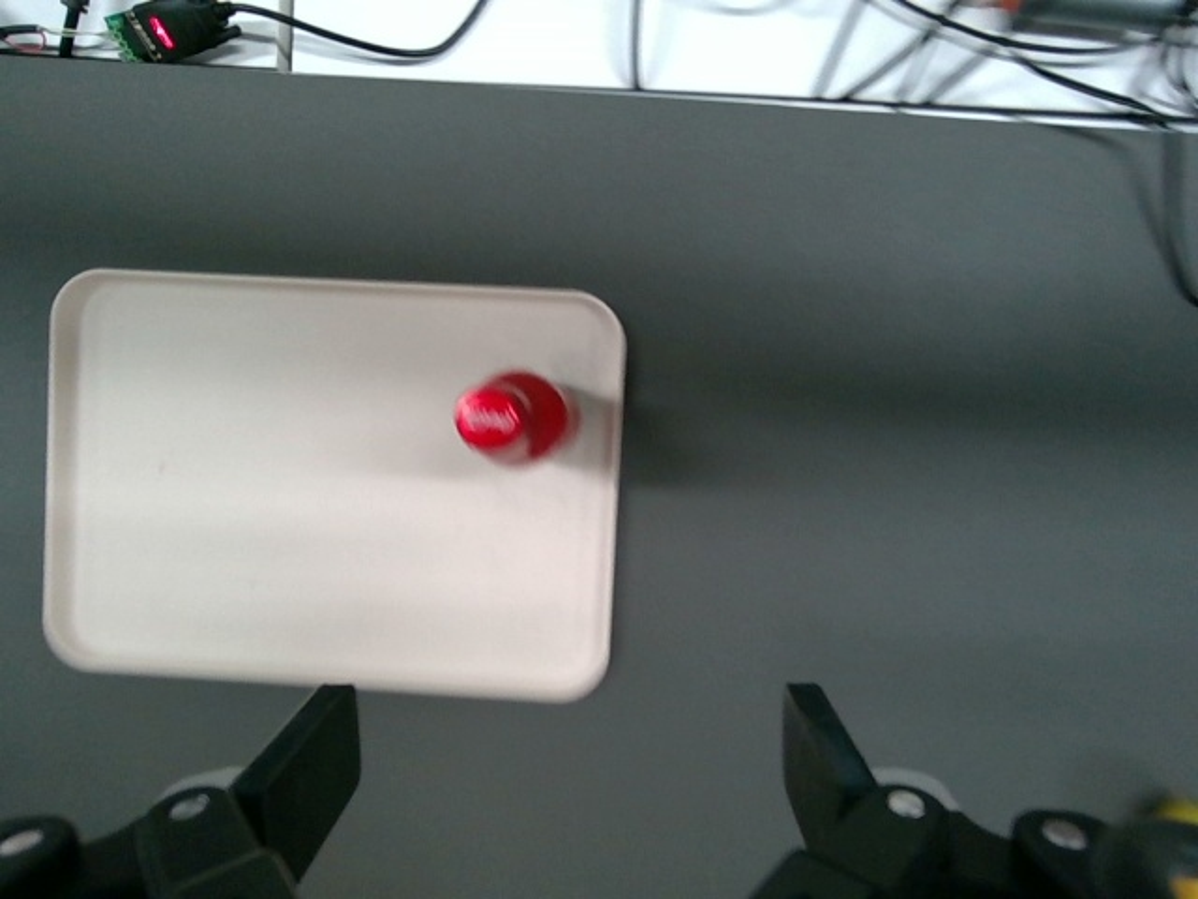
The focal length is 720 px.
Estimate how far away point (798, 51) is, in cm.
47.5
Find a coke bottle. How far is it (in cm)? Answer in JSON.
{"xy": [510, 416], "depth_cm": 29.8}
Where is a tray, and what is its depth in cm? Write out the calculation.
Location: (279, 545)
Opposite edges: (47, 469), (619, 500)
Size in pixels = sqrt((619 - 47)**2 + (500 - 469)**2) = 573 px
Physical size ~ 38.8 cm
Distance = focal length * physical size / size in pixels = 720 * 38.8 / 573 = 48.8 cm
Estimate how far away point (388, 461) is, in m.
0.482
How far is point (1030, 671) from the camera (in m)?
0.481
